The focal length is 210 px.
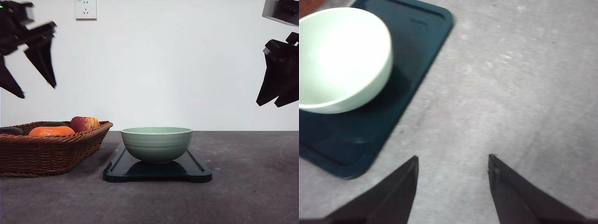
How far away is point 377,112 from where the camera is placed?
10.09 inches

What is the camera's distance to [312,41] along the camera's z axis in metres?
0.250

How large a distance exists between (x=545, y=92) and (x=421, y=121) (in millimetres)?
156

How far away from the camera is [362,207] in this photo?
0.073m

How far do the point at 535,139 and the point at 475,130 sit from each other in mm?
68

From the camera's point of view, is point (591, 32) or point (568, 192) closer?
point (568, 192)

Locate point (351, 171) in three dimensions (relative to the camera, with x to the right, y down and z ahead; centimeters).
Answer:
(-10.7, 6.4, 22.5)

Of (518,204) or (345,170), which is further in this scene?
(345,170)

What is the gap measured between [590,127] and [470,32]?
0.198 metres

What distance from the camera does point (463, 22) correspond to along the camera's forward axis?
316mm

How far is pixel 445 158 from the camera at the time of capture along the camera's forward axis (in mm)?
234

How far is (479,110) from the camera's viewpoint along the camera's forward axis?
25.6cm

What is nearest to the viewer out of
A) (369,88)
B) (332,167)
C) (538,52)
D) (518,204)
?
(518,204)

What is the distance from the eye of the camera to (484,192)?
0.714 feet

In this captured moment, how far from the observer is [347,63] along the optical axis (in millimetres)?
274

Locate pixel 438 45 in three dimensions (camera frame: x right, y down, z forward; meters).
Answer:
(-0.019, -0.090, 0.291)

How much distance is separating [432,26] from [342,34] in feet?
0.391

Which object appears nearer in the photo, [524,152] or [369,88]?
[369,88]

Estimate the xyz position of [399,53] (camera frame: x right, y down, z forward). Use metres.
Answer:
(-0.074, -0.080, 0.292)

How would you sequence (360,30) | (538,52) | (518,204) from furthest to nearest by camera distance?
(538,52)
(360,30)
(518,204)

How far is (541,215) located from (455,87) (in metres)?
0.214

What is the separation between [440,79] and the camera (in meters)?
0.276

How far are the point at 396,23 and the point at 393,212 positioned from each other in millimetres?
293
